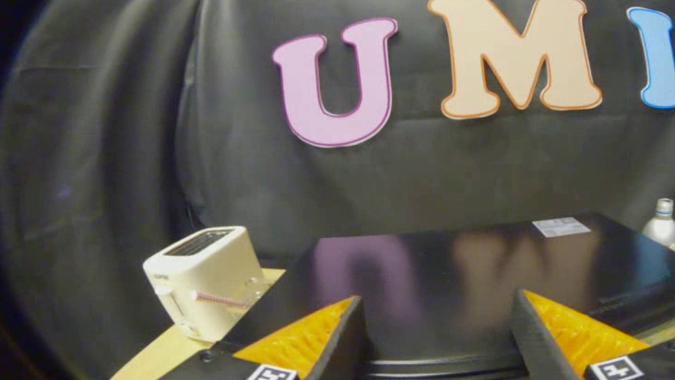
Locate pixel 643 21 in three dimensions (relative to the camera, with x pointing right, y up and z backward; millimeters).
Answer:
(633, 463, -301)

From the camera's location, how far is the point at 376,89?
1.841 ft

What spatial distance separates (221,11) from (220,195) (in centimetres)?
59.1

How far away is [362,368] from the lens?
0.12 meters

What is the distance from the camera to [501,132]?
19.50 inches

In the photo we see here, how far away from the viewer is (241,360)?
0.08m

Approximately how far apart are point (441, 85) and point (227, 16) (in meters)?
0.65

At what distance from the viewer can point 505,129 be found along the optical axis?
0.49 metres

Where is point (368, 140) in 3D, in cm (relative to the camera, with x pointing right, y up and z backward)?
(5.8, 11.1, -58.9)

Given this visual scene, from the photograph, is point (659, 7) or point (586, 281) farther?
point (659, 7)

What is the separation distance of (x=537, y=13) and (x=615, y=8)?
0.720 feet

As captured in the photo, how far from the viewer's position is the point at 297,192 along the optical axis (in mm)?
680

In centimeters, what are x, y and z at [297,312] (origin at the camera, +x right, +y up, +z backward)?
(-3.2, -8.8, -18.1)

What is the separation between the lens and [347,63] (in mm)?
579

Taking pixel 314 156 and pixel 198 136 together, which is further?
pixel 198 136

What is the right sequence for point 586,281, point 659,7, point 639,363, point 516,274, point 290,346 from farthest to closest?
point 659,7
point 516,274
point 586,281
point 290,346
point 639,363

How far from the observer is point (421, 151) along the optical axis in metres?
0.56

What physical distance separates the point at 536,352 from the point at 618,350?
0.109 feet

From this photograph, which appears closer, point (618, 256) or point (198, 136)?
point (618, 256)

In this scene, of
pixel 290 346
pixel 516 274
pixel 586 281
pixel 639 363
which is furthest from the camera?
pixel 516 274

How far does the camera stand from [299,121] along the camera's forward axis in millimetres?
637

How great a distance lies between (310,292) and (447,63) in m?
0.52

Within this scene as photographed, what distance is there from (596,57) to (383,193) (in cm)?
56.3
